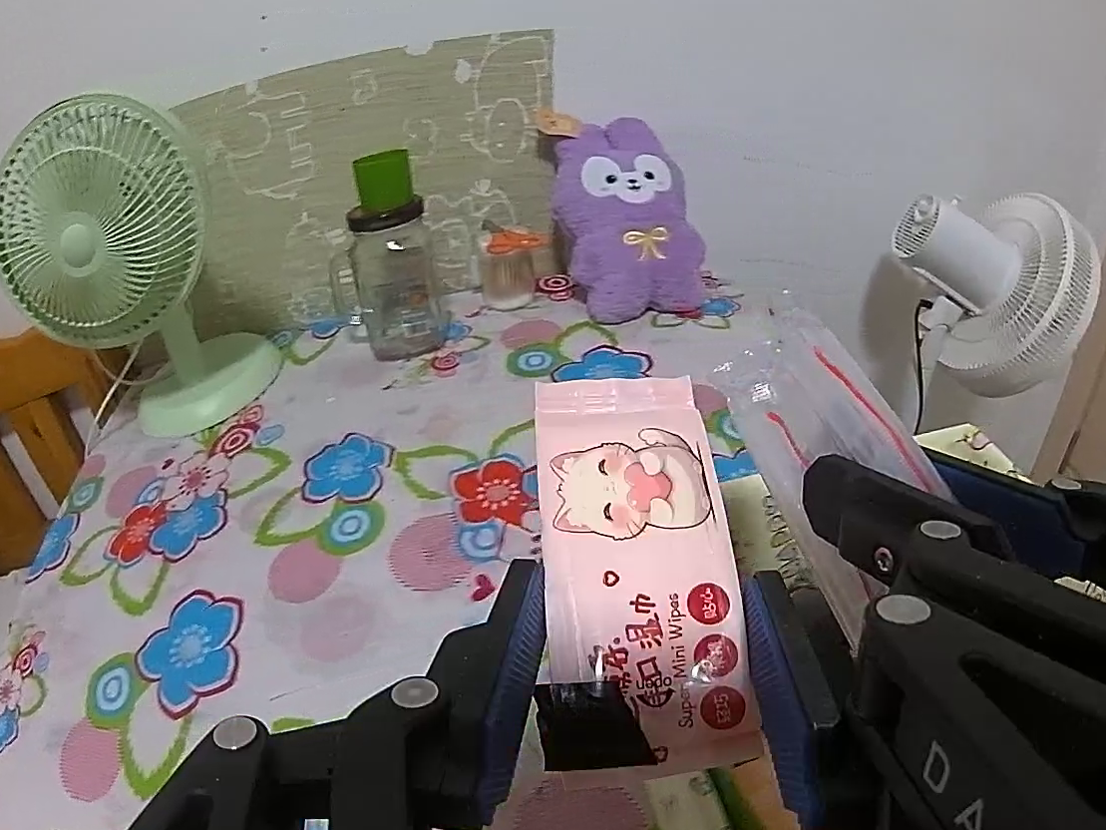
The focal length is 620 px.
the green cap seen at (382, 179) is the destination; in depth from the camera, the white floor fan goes closer
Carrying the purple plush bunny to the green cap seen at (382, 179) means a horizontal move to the left in the frame.
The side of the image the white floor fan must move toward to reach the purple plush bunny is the left.
